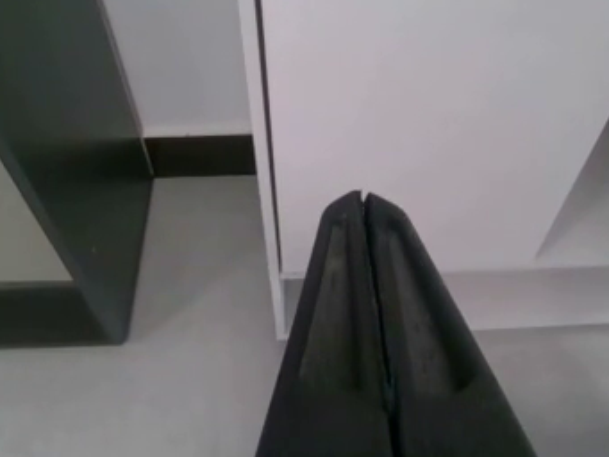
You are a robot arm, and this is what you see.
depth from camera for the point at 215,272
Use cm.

62

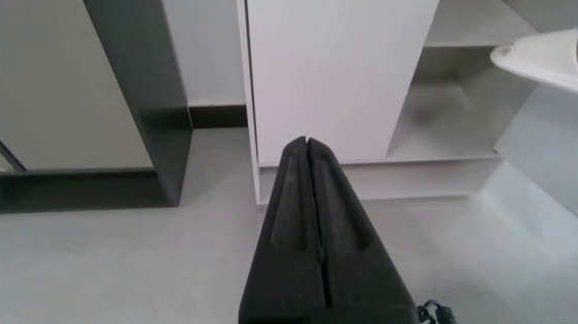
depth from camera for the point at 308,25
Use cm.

39

